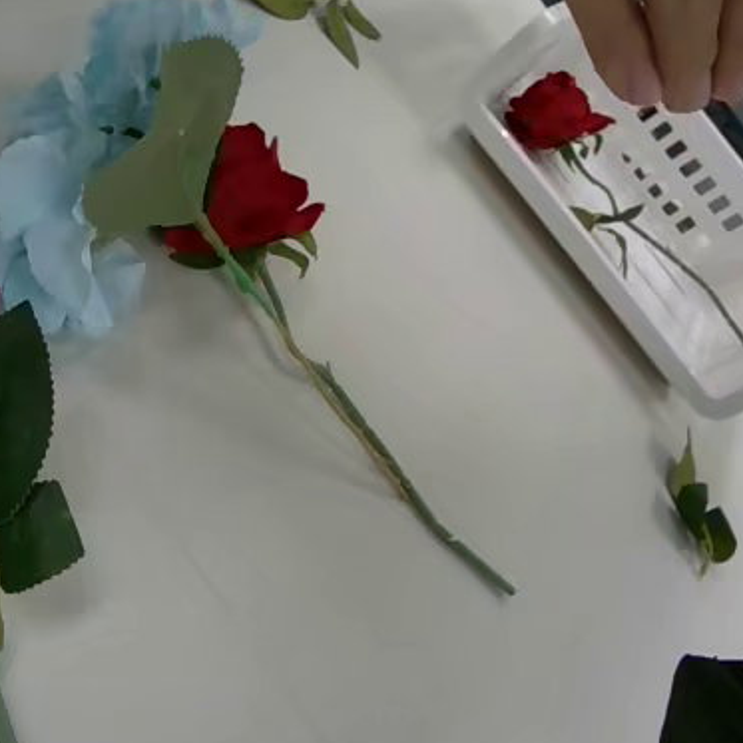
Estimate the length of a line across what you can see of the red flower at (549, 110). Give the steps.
Actual size ≈ 6.4 cm
Opposite edges: (530, 86), (573, 141)
Size in the image = √((573 − 530)² + (141 − 86)²) = 70 px
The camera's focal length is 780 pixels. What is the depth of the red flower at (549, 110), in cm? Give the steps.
Distance from the camera = focal length × actual size ÷ size in the image = 780 × 6.4 ÷ 70 = 71.3 cm
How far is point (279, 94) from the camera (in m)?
0.553
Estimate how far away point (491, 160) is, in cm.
70.8
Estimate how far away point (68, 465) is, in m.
0.326
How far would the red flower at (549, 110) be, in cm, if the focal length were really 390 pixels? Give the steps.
Distance from the camera = focal length × actual size ÷ size in the image = 390 × 6.4 ÷ 70 = 35.7 cm
